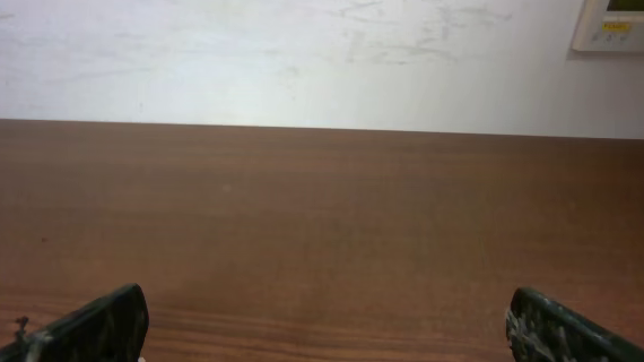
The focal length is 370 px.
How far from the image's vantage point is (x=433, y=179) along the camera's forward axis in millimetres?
484

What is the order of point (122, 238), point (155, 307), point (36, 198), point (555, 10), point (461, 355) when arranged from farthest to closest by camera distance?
point (555, 10)
point (36, 198)
point (122, 238)
point (155, 307)
point (461, 355)

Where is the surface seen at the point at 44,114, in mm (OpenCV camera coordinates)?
(-491, -117, 650)

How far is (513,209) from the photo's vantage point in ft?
1.388

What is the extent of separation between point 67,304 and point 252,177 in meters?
0.243

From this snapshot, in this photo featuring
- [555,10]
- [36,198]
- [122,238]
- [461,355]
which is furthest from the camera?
[555,10]

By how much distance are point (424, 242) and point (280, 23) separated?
1.251 feet

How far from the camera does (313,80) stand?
1.919ft

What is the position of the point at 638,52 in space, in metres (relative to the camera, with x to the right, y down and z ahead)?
(0.467, -0.189, 0.526)

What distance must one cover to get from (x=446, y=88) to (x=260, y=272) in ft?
1.367

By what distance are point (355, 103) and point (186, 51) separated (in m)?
0.279

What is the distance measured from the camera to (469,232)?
15.27 inches

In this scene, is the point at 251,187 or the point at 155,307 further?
the point at 251,187

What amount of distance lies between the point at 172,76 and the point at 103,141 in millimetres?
149

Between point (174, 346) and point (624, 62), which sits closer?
point (174, 346)

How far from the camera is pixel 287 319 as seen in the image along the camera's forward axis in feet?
0.965

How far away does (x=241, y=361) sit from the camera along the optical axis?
263mm

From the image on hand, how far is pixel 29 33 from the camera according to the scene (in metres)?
0.579

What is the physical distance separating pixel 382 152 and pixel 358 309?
0.964 ft

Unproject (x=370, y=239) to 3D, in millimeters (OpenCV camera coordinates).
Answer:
(50, 60, 378)

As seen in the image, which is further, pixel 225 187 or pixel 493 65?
pixel 493 65

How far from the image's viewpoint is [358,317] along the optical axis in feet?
0.972

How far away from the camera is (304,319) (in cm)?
29.4
